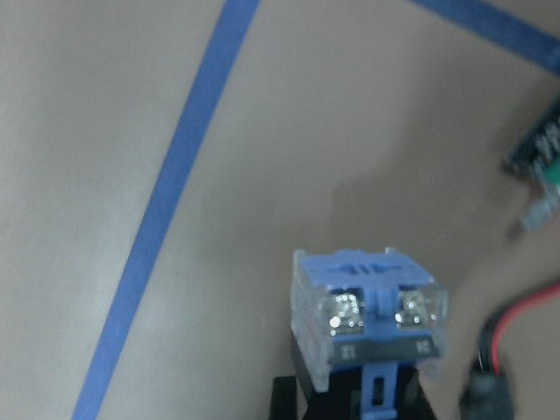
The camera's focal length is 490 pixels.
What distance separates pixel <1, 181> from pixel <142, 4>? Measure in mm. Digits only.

89

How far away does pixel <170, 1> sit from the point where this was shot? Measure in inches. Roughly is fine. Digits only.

7

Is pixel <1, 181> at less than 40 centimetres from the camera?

Yep

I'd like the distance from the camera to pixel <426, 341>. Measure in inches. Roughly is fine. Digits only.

5

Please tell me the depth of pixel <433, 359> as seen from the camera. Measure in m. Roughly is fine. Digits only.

0.12

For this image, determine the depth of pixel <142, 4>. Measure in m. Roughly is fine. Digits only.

0.18

